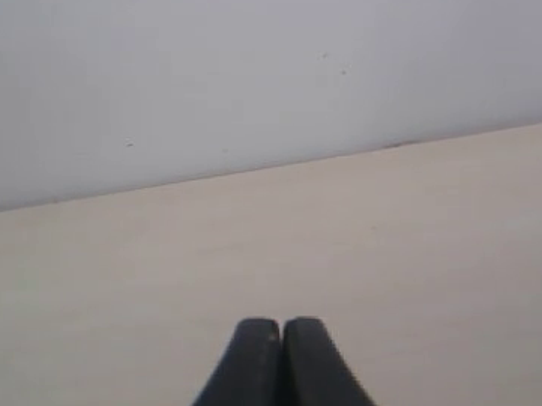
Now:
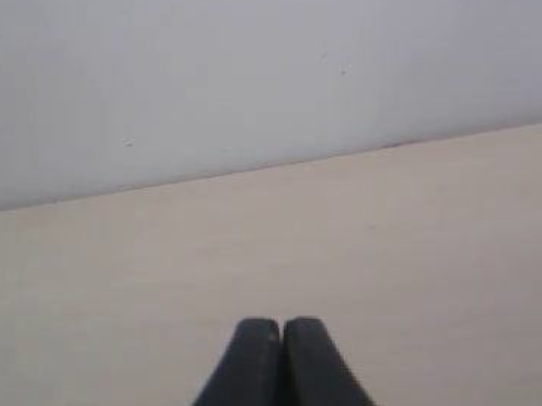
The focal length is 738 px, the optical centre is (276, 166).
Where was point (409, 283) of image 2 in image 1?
[408, 283]
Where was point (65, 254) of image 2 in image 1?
[64, 255]
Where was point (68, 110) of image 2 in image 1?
[68, 110]
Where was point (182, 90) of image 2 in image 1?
[182, 91]
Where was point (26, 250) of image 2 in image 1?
[25, 250]
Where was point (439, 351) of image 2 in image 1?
[438, 351]
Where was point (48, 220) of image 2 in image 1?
[48, 220]
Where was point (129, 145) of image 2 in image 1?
[129, 145]
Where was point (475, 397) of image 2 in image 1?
[474, 398]
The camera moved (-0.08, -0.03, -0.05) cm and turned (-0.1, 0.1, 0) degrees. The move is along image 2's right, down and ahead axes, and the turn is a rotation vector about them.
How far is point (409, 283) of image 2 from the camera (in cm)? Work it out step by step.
Match in image 1: (408, 283)
Lens distortion: small
Without the rotation = (408, 283) rotated by (0.1, -0.1, 0) degrees = (407, 282)
Shift in x = 407 − 409 = -2 px, too small to triangulate
Estimated depth ≈ 51.9 cm
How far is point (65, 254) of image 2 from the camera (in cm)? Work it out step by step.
Match in image 1: (64, 255)
Lens distortion: small
Without the rotation = (64, 255) rotated by (0.1, -0.1, 0) degrees = (63, 254)
Shift in x = 63 − 65 = -2 px, too small to triangulate
Estimated depth ≈ 63.0 cm
